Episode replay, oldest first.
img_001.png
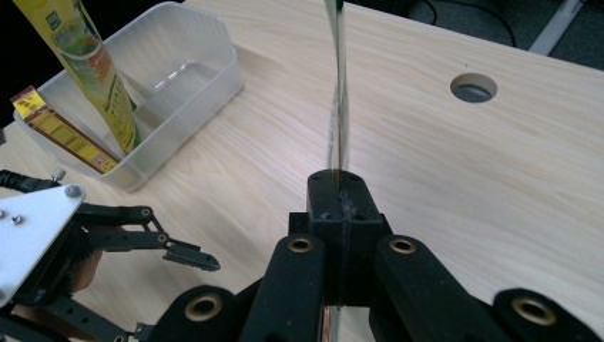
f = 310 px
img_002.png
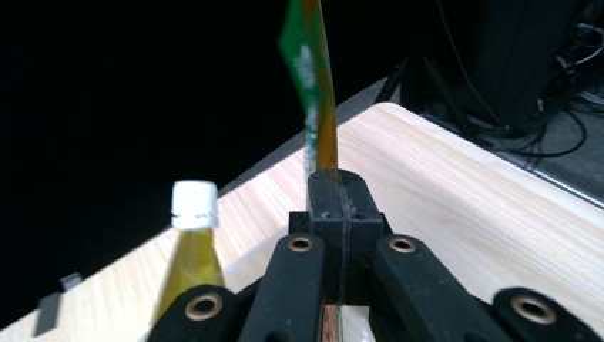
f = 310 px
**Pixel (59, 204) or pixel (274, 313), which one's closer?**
pixel (274, 313)

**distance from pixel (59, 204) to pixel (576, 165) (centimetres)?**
159.4 cm

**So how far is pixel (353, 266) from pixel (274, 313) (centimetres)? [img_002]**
3.3 cm

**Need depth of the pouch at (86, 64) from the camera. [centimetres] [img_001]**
29.5 cm

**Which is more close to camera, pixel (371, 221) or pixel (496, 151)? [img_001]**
pixel (371, 221)

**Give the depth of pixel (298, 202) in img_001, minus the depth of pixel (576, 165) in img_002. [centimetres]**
-81.3 cm

